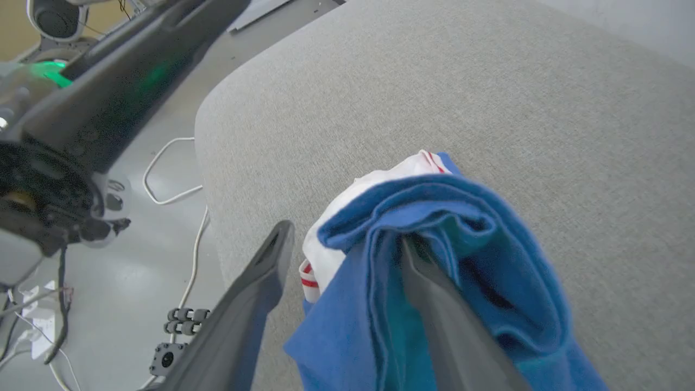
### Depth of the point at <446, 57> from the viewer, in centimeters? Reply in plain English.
Seen from the camera, the point at <446, 57> lies at a depth of 27 centimeters.

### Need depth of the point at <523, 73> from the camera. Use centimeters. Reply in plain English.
Relative to the camera, the point at <523, 73> sits at a depth of 24 centimeters.

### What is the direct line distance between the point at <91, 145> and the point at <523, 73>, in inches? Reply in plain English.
The point at <91, 145> and the point at <523, 73> are 12 inches apart.

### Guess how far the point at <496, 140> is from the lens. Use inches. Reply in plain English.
The point at <496, 140> lies at roughly 8 inches from the camera.

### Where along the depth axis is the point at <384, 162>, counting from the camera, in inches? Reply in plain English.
Measured from the camera, the point at <384, 162> is 9 inches away.

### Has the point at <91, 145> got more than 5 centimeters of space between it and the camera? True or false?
True

